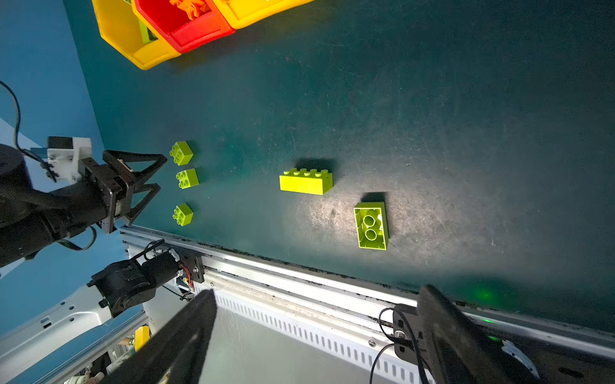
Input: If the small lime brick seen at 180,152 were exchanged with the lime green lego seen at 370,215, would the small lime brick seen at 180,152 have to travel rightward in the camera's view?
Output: Yes.
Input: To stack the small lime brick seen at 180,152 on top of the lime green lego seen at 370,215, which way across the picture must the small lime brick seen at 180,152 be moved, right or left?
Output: Right.
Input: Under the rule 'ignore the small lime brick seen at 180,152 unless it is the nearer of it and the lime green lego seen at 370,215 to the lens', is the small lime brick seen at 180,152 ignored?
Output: Yes.
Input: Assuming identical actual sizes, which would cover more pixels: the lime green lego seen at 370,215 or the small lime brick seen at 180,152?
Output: The lime green lego.
